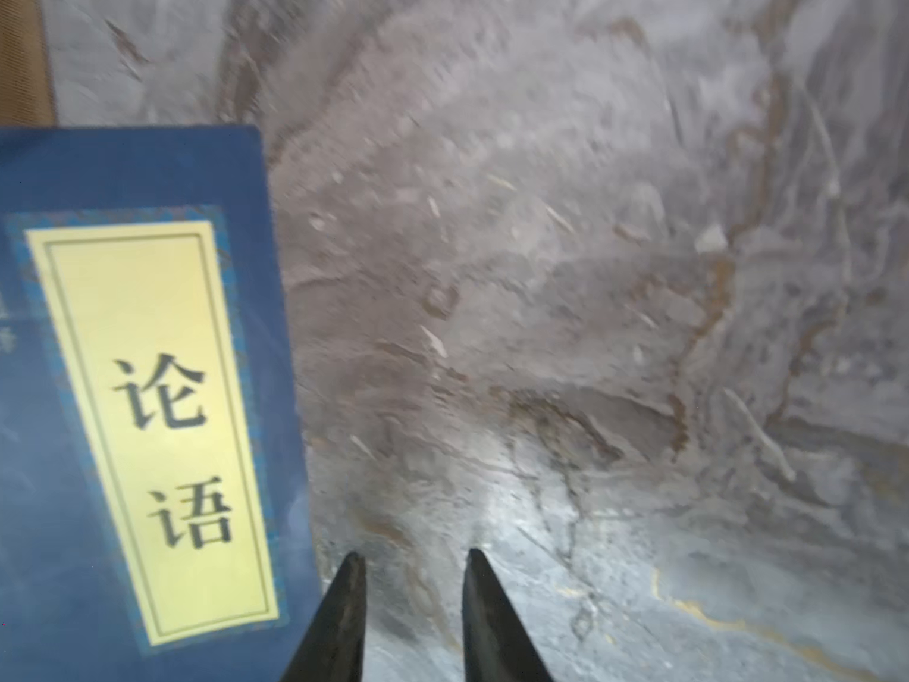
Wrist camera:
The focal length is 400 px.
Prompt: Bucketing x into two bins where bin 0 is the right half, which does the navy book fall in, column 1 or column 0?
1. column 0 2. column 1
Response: 2.

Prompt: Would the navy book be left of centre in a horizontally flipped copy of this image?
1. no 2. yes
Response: 1.

